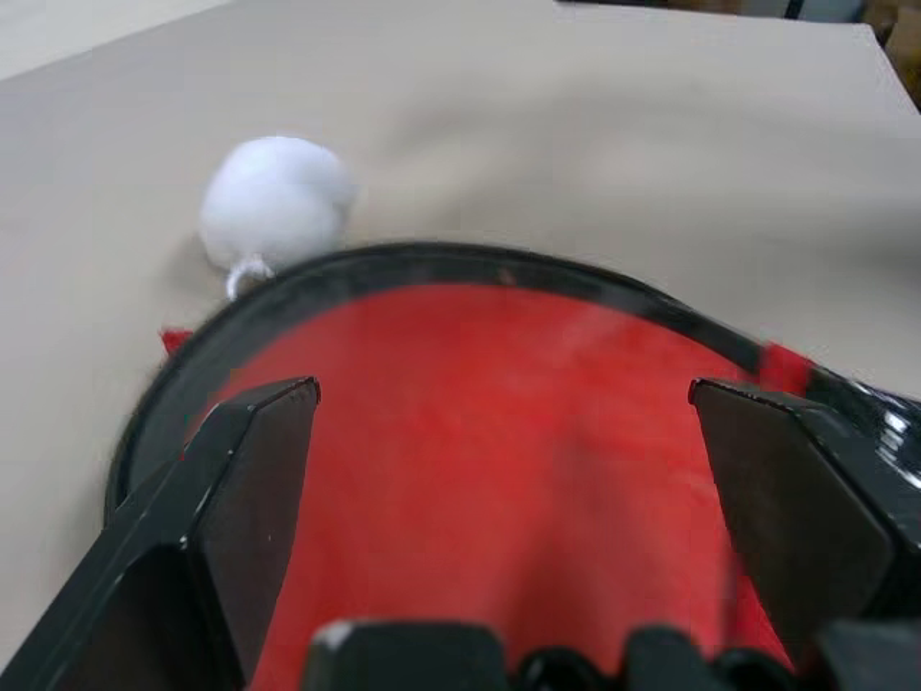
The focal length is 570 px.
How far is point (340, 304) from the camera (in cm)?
19.5
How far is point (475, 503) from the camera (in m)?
0.14
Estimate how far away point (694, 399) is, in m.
0.11
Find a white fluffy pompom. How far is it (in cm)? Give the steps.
Pixel: (279, 197)
Edges: (201, 239), (344, 168)
Span in pixels = sqrt((344 - 201)**2 + (239 - 168)**2) = 160 px
Physical span ~ 6.5 cm
Depth = focal length * physical span / span in pixels = 570 * 6.5 / 160 = 23.2 cm
